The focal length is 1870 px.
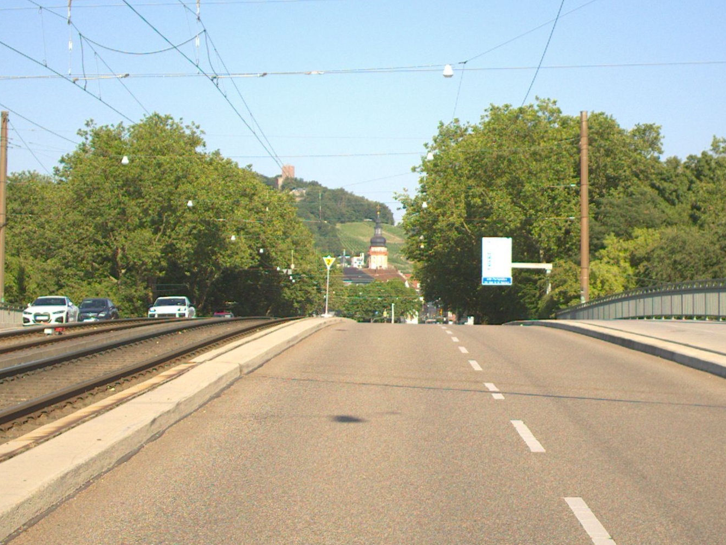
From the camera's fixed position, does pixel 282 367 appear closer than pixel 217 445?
No

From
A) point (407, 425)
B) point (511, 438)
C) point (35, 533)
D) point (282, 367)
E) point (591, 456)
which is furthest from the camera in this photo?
point (282, 367)

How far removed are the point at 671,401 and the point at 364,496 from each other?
899 cm

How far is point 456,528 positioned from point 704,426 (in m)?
7.07

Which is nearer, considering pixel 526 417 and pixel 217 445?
pixel 217 445

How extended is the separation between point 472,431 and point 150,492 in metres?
4.93

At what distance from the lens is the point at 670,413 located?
18.7 m

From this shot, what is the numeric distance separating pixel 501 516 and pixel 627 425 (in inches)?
257

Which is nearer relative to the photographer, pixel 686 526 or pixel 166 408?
pixel 686 526

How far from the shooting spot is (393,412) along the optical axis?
18573 millimetres

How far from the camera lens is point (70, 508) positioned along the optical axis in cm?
1144

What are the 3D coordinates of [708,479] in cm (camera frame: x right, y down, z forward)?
(243, 144, 1310)

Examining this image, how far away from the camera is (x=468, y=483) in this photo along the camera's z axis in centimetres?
1284

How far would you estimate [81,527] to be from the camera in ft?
35.1

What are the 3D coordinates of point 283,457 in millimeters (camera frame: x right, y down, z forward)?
(-611, 1415, 14386)

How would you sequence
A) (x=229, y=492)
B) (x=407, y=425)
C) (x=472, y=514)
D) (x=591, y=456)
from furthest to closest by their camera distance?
(x=407, y=425) → (x=591, y=456) → (x=229, y=492) → (x=472, y=514)

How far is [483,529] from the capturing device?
10.7m

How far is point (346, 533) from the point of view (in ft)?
34.5

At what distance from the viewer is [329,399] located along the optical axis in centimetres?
2012

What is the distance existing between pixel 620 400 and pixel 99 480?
352 inches

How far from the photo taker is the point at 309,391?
71.1ft

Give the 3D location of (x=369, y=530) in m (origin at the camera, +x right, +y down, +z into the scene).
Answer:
(0.04, 1.44, 10.51)

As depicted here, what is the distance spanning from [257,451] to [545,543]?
511 centimetres
